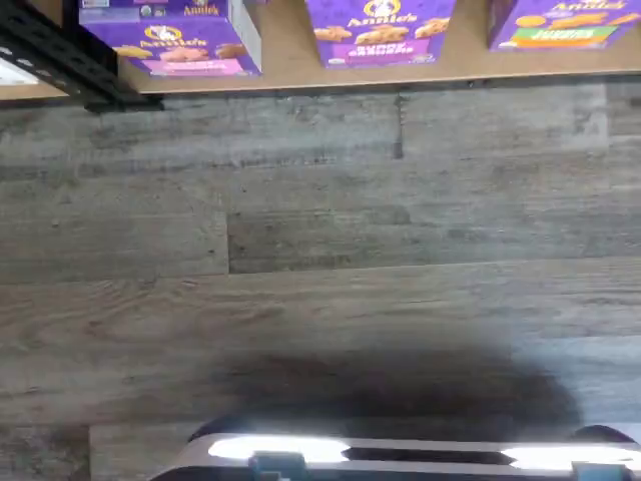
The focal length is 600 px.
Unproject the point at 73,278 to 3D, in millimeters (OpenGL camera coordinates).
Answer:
(-349, -37, -830)

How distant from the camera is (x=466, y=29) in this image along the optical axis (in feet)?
2.398

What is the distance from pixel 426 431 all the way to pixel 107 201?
52.5 cm

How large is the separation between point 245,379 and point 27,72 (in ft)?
1.476

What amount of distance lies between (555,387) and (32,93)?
2.517ft

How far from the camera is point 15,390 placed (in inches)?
32.72

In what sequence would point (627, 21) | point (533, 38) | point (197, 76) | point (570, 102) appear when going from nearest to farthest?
point (627, 21), point (533, 38), point (197, 76), point (570, 102)

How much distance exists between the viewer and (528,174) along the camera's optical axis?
789 millimetres

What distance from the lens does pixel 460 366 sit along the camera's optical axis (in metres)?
0.785

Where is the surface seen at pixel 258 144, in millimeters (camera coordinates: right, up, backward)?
(-95, 144, -816)

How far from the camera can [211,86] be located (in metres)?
0.753

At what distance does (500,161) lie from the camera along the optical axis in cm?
79.2

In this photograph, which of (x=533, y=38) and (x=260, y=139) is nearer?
(x=533, y=38)

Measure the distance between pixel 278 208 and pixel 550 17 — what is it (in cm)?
39.3

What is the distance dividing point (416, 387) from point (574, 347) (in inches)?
8.17

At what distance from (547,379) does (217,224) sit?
47.5 cm

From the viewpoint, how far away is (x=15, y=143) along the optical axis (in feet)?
2.763

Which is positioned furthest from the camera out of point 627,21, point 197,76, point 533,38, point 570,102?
point 570,102

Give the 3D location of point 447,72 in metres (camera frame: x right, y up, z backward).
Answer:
(0.143, 0.216, -0.734)

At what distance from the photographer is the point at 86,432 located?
822 mm

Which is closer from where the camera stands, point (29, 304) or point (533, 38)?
point (533, 38)

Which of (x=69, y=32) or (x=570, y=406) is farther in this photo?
(x=570, y=406)

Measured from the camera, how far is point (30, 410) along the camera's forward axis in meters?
0.829
